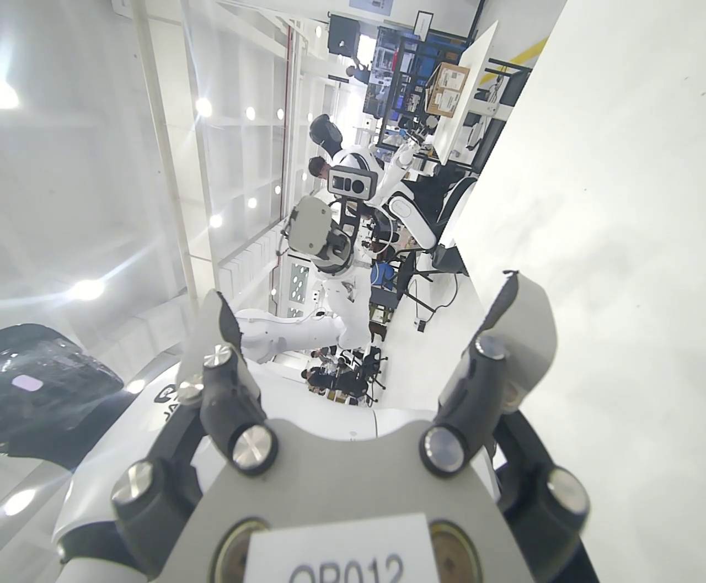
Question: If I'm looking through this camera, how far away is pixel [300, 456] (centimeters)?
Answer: About 6 cm.

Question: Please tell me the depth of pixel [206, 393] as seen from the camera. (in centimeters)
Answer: About 7 cm.

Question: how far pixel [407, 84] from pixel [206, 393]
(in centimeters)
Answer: About 403 cm.

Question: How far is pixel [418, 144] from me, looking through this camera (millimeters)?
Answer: About 1456 mm.

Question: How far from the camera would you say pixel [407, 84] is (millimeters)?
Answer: About 3141 mm.

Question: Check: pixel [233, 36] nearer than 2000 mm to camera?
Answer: No.

